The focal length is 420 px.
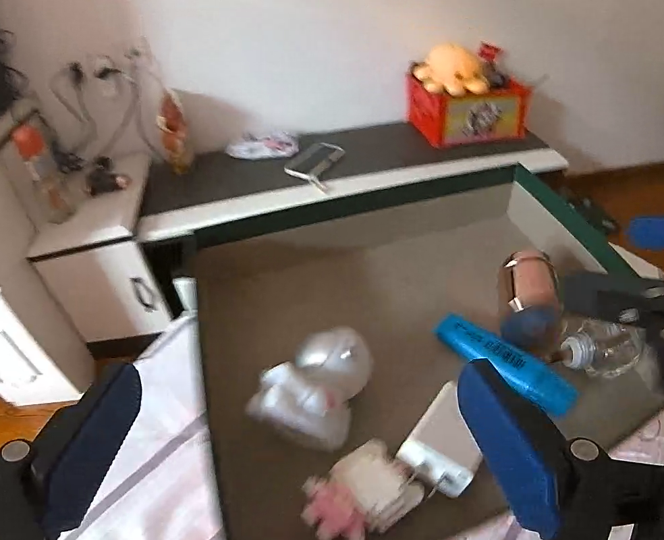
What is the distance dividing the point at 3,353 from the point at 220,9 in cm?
105.7

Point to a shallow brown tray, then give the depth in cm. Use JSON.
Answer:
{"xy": [306, 289], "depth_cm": 30.7}

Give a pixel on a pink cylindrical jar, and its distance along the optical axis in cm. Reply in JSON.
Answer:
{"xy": [529, 300], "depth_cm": 24.4}

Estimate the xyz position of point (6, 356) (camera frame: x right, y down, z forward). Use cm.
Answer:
(-81.9, 23.6, 80.4)

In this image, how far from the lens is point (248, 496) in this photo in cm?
19.0

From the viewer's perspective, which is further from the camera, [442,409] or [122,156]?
[122,156]

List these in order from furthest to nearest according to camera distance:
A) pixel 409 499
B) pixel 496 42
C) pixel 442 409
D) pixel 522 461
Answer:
pixel 496 42 > pixel 442 409 > pixel 409 499 > pixel 522 461

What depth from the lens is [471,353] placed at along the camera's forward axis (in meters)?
0.246

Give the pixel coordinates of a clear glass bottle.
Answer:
(603, 350)

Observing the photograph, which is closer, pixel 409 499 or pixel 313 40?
pixel 409 499

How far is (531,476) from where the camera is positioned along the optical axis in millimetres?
69

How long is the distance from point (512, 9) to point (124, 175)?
1.287 m

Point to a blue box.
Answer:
[505,365]

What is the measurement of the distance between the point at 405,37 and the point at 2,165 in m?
1.134

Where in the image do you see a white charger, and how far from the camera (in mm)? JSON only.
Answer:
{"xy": [441, 445], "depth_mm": 189}

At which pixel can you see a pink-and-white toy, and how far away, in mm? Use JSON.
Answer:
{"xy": [360, 492], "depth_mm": 178}

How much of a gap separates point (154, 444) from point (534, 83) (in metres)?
1.534

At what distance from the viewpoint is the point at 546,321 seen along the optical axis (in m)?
0.239

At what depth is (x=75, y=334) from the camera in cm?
101.2

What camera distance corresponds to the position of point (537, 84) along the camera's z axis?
1.259 m

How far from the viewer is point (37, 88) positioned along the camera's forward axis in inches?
34.29

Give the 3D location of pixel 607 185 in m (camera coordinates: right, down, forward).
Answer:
(1.340, -0.380, 1.654)

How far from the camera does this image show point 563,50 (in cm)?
118.5
